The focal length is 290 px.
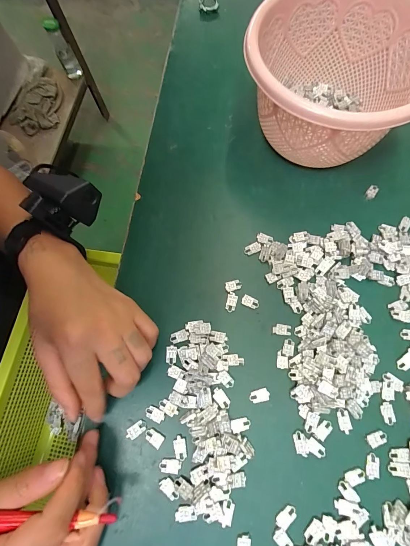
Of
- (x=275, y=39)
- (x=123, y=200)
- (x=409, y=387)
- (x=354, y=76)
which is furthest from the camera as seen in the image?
(x=123, y=200)

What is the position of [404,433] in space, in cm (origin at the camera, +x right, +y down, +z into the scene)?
(14.5, 11.7, 20.9)

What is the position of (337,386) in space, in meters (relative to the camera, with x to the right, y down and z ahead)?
(0.095, 0.081, 0.207)

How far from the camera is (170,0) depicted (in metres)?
1.489

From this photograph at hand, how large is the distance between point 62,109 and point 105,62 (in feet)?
1.853

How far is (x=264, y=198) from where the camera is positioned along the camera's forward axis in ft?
0.907

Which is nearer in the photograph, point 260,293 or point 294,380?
point 294,380

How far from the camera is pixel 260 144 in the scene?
0.289 m

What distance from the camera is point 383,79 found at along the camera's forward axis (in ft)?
0.880

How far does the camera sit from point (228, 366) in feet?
0.738

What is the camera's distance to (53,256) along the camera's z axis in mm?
222

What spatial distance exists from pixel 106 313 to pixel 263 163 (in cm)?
20.4

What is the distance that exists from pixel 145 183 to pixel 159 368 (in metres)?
0.172

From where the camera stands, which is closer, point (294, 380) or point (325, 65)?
point (294, 380)

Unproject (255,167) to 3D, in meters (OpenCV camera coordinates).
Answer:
(0.050, -0.104, 0.284)

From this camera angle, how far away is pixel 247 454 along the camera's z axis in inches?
7.97

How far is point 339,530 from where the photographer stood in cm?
19.1

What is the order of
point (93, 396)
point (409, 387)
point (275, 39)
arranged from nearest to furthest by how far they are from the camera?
point (93, 396)
point (409, 387)
point (275, 39)

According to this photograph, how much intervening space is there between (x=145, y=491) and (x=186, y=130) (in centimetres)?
31.7

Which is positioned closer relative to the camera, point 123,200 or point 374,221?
point 374,221

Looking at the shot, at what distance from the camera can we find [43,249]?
0.223 metres

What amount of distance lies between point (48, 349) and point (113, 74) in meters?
1.526
